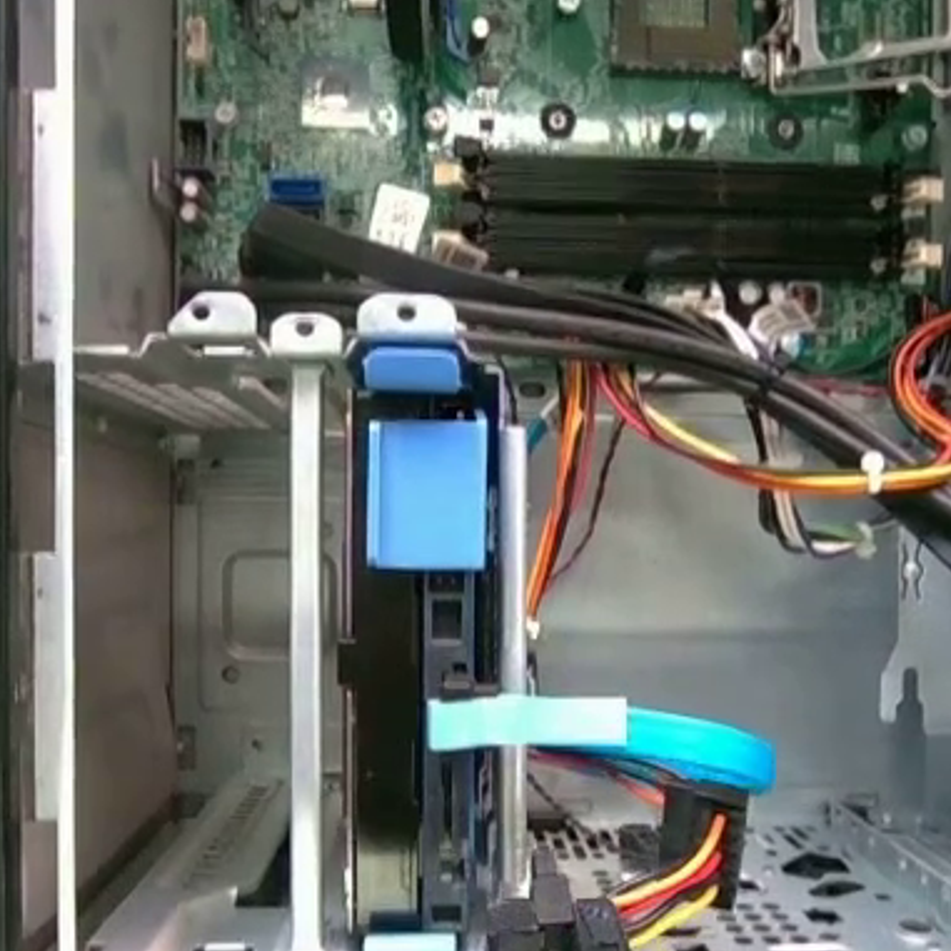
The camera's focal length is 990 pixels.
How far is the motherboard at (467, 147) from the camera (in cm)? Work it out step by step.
Physical size ≈ 24.3 cm
Endpoints: (179, 141), (933, 158)
Size in the image = sqrt((933 - 179)^2 + (158 - 141)^2) = 754 px
Distance = focal length * physical size / size in the image = 990 * 24.3 / 754 = 31.9 cm
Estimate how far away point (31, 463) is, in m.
0.16
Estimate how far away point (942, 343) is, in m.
0.31
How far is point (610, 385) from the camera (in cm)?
26.1
